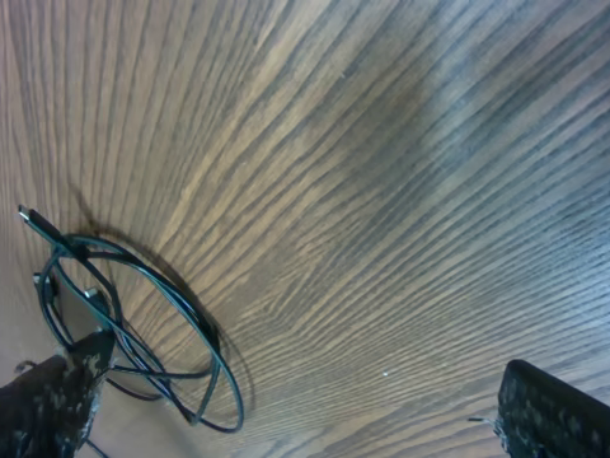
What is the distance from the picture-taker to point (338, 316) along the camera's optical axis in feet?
0.682

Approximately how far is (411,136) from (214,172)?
0.312 ft

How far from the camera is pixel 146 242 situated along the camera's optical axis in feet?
0.845

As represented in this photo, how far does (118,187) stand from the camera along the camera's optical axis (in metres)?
0.239

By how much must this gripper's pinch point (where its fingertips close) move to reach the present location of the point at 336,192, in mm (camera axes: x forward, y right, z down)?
(70, 13, -49)

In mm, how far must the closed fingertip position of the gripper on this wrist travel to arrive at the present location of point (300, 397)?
195

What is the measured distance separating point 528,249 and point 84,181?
24.3 cm

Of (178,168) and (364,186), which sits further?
(178,168)

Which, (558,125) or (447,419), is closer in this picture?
(558,125)

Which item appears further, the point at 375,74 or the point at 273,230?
the point at 273,230

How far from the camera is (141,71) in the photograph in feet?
0.587

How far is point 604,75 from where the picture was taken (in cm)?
10.4

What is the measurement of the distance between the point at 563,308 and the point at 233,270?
0.156 m

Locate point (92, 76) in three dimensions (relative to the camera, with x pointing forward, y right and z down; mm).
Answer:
(196, -102, -73)

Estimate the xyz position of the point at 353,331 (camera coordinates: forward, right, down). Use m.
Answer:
(0.209, 0.025, 0.052)

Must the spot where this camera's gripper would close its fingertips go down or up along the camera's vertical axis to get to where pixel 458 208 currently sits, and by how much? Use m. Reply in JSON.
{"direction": "up", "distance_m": 0.042}

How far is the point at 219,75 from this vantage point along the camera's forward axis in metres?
0.161

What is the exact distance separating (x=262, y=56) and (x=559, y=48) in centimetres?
9.2

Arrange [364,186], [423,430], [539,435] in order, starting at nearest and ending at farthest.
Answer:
[539,435] < [364,186] < [423,430]

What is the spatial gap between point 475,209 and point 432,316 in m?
0.058

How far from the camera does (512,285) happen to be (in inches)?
5.91

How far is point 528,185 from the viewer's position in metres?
0.128

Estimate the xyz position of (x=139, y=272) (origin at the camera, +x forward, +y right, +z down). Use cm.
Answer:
(28.7, -11.6, 3.1)

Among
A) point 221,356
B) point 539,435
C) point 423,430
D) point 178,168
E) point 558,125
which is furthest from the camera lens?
point 221,356

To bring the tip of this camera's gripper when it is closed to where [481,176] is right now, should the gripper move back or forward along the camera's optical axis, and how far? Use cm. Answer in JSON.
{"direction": "forward", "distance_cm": 3.8}

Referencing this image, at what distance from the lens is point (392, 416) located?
23.5 cm

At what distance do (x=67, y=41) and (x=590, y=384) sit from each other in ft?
0.877
